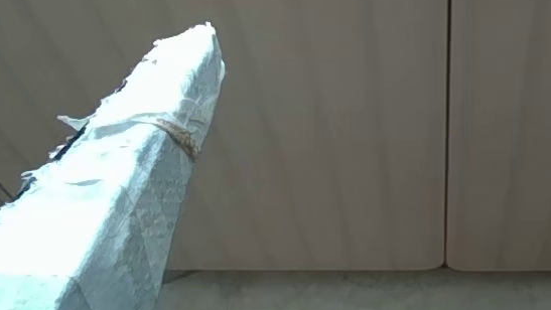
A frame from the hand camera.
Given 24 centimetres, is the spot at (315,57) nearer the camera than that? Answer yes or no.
No

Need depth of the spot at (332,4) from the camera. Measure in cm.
43.4 centimetres

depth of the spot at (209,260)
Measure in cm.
80.2 centimetres

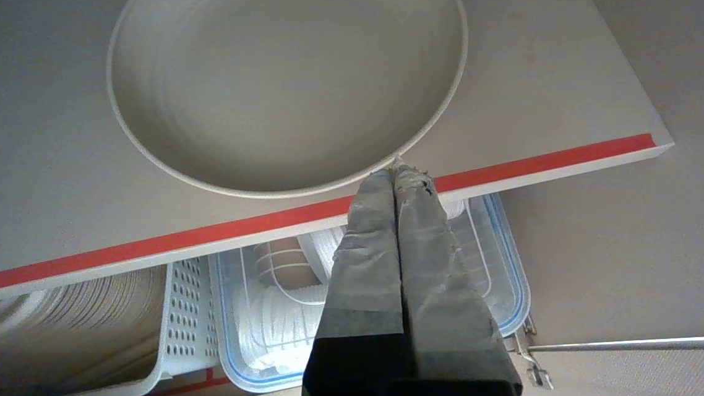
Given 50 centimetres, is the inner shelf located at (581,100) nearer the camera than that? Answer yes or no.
Yes

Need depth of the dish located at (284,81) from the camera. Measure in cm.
25.6 centimetres

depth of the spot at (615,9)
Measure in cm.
22.8 centimetres

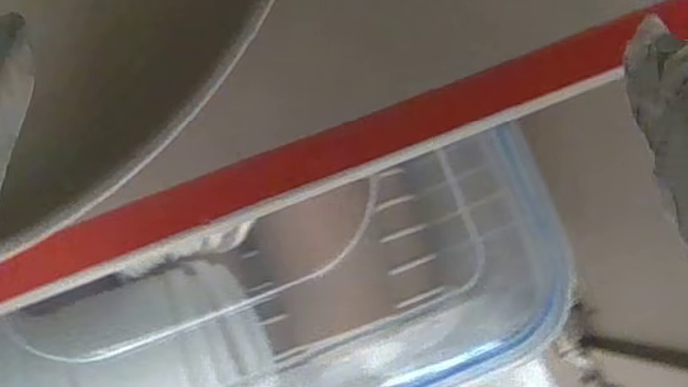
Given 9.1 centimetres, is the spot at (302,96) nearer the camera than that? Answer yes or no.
No

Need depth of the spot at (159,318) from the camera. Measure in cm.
37.5 centimetres

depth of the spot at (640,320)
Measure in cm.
39.0 centimetres

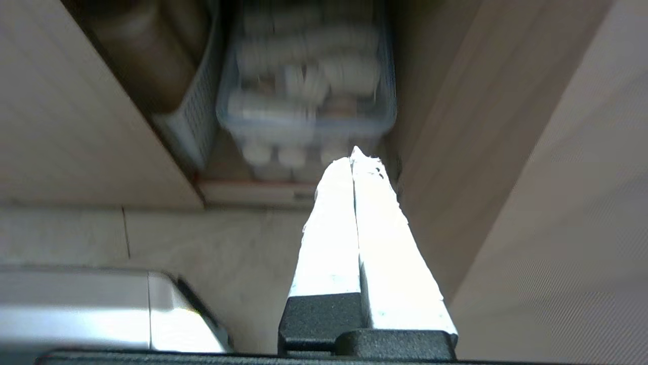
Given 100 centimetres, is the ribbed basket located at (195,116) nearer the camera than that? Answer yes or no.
Yes

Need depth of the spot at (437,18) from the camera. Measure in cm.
43.3 centimetres

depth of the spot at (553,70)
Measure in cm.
22.9 centimetres

